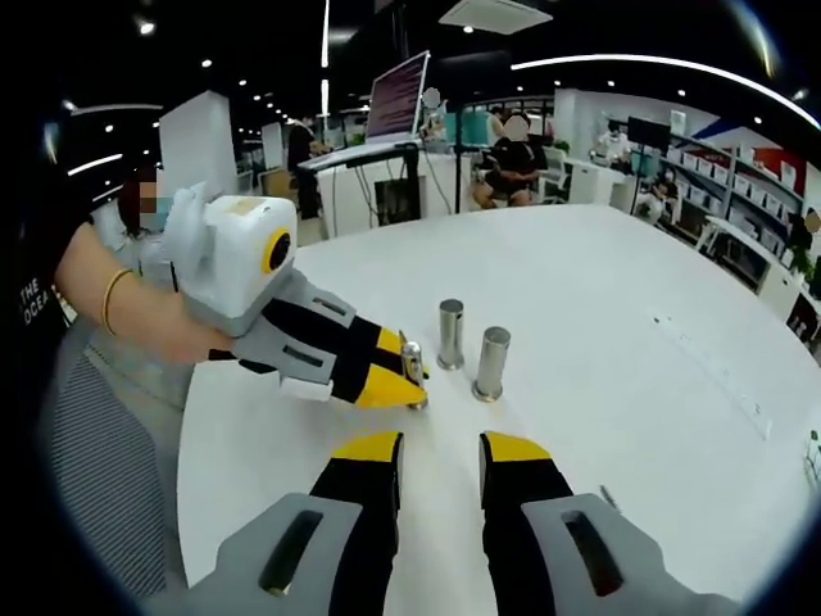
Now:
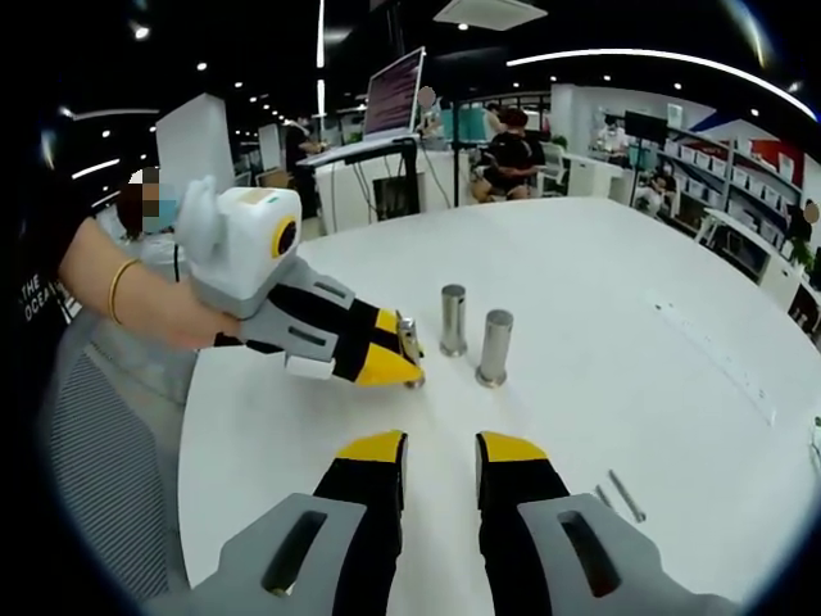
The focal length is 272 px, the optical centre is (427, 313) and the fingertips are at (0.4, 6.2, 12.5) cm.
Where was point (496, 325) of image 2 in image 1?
[493, 342]
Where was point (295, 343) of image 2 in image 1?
[290, 363]
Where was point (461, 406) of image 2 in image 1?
[458, 418]
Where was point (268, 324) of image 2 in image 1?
[262, 342]
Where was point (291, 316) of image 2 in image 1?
[287, 334]
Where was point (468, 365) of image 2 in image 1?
[465, 378]
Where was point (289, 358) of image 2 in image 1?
[283, 379]
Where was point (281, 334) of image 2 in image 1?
[275, 353]
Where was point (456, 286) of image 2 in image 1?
[454, 302]
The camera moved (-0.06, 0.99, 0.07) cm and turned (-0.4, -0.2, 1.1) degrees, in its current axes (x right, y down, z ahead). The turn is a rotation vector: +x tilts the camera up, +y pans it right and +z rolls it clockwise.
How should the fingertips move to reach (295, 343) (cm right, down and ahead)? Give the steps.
Match in image 1: (290, 363)
Lens distortion: too large to triangulate
Depth by eye ≈ 15.2 cm
Right of the camera ≈ -8.0 cm
Down from the camera ≈ 1.8 cm
From the fingertips = (right, down, depth) - fingertips = (-8.0, 1.8, 15.2) - (0.4, 6.2, 12.5) = (-8.4, -4.4, 2.7) cm
Would closing now pinch that exact spot? no
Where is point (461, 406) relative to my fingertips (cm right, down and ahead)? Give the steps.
Match in image 1: (458, 418)
Lens distortion: too large to triangulate
Depth by eye ≈ 20.0 cm
Right of the camera ≈ 2.6 cm
Down from the camera ≈ 7.1 cm
From the fingertips = (right, down, depth) - fingertips = (2.6, 7.1, 20.0) - (0.4, 6.2, 12.5) = (2.2, 0.9, 7.5) cm
Would closing now pinch that exact spot? no
